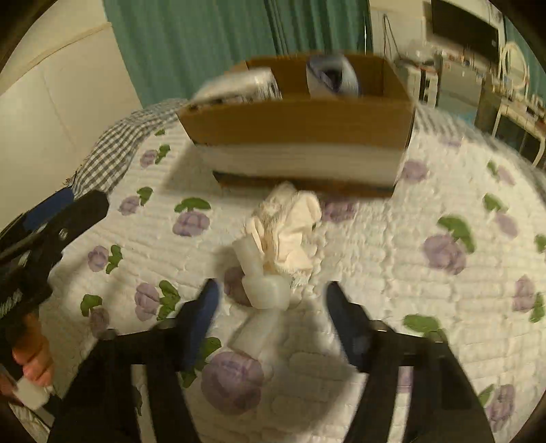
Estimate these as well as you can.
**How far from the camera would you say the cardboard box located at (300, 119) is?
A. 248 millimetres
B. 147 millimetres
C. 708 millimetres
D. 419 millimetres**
B.

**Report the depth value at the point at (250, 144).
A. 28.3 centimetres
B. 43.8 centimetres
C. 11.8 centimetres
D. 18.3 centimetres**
D.

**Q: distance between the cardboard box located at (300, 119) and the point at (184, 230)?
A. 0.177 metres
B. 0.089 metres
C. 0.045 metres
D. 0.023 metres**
A.

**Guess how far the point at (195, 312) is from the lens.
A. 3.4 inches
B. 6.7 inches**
A.

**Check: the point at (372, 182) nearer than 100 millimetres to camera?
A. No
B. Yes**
A.

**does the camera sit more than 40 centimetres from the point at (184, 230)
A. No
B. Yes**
A.

